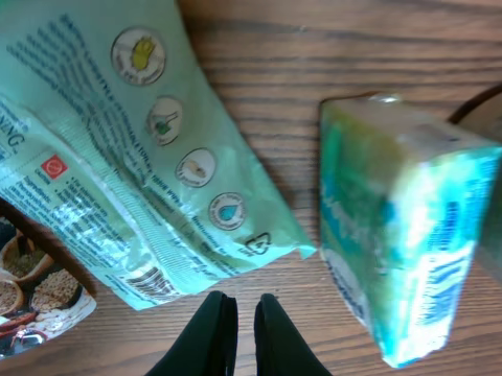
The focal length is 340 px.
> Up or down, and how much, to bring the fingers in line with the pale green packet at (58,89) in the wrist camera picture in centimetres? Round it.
6 cm up
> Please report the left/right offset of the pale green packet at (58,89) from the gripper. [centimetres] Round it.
4 cm left
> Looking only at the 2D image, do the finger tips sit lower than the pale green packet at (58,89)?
yes
